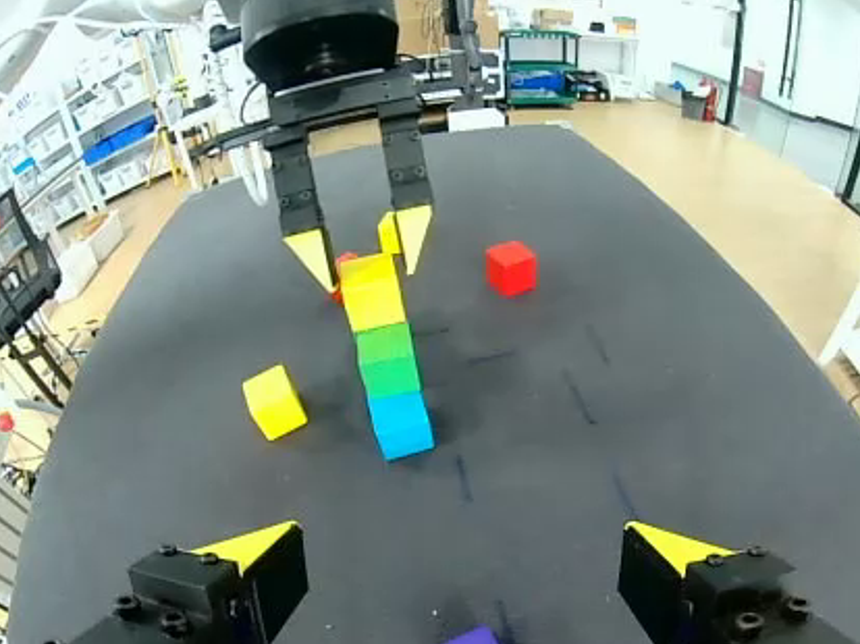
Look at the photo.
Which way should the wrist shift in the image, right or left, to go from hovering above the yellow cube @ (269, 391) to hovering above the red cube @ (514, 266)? right
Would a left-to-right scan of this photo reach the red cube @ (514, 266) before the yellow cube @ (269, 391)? no
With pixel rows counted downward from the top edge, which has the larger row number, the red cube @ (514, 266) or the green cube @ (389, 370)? the green cube
